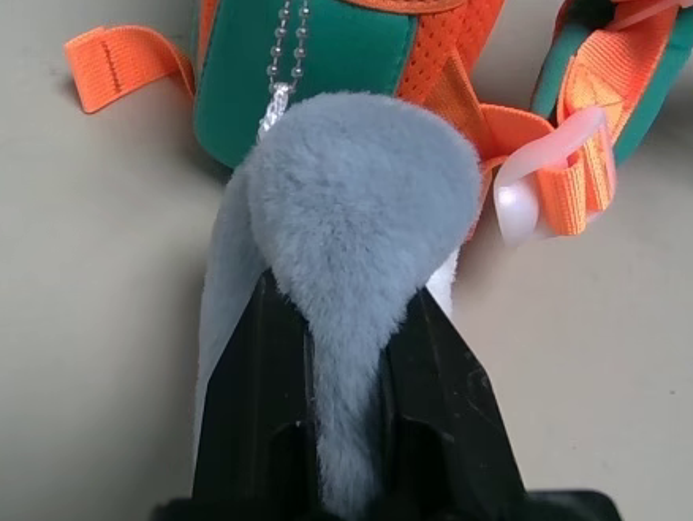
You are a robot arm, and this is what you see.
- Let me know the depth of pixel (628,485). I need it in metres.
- About 0.202 m.
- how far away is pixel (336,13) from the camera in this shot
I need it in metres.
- About 0.160 m.
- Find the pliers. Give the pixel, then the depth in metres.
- Pliers not visible.
